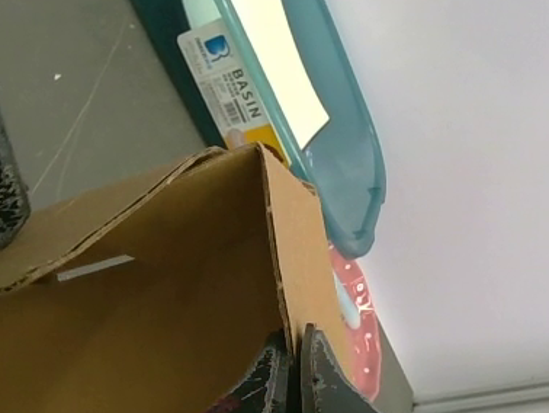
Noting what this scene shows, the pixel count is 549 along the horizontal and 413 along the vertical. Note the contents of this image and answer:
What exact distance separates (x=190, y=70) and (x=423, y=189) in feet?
1.164

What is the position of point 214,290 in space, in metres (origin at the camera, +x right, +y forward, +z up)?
(-0.021, 0.201, -0.030)

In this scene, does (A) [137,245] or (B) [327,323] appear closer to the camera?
(B) [327,323]

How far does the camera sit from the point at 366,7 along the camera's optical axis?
62.5 centimetres

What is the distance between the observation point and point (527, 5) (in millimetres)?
579

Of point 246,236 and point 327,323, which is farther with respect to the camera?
point 246,236

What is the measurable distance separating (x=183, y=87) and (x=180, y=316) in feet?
0.988

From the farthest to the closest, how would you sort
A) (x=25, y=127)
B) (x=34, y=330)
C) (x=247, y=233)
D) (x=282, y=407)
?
(x=25, y=127)
(x=34, y=330)
(x=247, y=233)
(x=282, y=407)

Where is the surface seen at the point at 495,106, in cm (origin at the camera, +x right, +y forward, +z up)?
(24.7, 63.1, 11.1)

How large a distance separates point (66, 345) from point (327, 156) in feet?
1.581

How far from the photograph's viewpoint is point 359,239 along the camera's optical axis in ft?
1.737

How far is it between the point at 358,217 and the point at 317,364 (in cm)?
48.2

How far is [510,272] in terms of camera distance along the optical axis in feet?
2.345

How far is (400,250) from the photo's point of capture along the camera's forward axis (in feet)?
2.444

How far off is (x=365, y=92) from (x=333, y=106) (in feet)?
0.134

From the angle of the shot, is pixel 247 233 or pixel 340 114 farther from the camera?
pixel 340 114

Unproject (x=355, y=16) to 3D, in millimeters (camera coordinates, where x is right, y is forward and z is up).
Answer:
(88, 633, 204)

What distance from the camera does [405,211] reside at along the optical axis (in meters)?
0.717

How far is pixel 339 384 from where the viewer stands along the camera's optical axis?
0.101 metres

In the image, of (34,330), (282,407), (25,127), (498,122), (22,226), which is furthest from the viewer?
(498,122)

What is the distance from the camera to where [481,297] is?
742 millimetres

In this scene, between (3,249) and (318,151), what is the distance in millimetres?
550

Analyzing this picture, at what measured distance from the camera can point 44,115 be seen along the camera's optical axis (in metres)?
0.346
